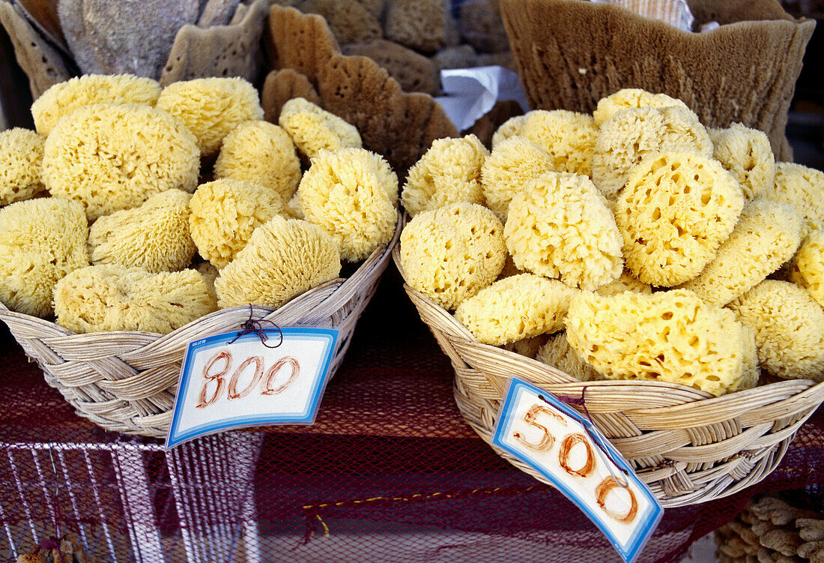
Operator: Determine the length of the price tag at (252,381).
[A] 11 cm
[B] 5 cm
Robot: [A] 11 cm
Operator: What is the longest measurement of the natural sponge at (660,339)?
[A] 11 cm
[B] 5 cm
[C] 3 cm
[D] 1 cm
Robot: [A] 11 cm
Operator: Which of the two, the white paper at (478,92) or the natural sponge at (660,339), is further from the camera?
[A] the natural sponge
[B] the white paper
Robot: [B] the white paper
